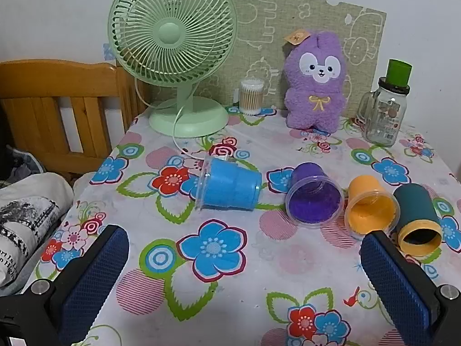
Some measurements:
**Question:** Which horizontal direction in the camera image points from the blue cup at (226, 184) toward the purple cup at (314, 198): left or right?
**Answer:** right

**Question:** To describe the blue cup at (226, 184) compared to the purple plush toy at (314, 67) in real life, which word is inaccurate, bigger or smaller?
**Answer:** bigger

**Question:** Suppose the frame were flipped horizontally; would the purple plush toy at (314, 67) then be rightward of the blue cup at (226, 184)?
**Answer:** no

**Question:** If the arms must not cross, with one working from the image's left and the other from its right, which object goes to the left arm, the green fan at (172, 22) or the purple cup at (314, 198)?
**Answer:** the green fan

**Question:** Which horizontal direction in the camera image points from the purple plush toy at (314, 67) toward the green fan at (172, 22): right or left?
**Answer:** left

